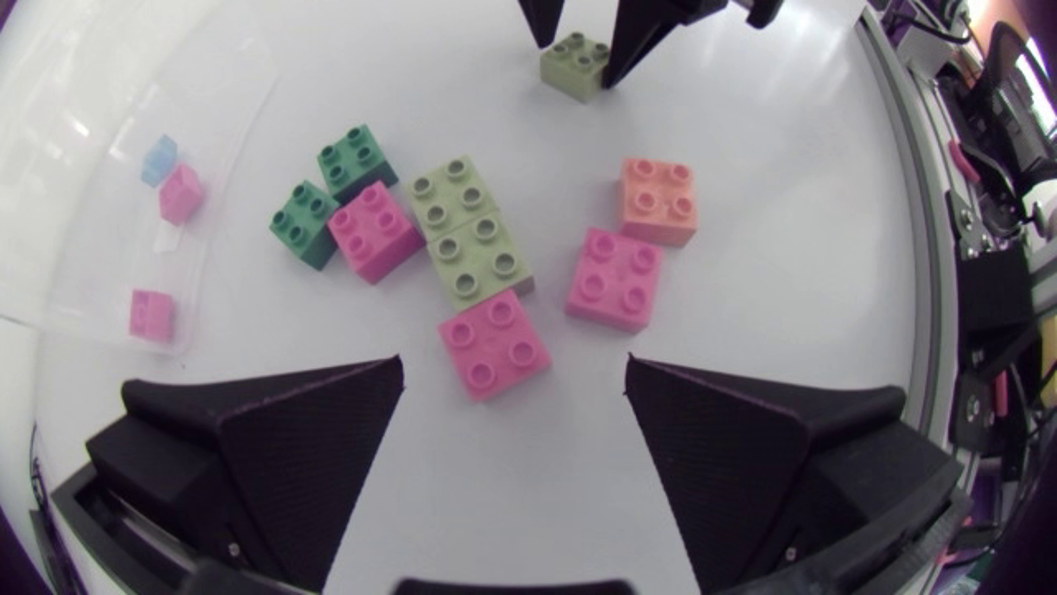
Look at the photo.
Q1. Project the centers of the small green brick @ (299,222) and the pink brick @ (497,352) onto the image's horizontal axis. Which end of the resulting interval, right or left, comes from the pink brick @ (497,352)?
A1. right

Q2. If this image had been mistakenly mirrored left-to-right, on which side of the pink brick @ (497,352) would the small green brick @ (299,222) appear, right or left?
A2. right

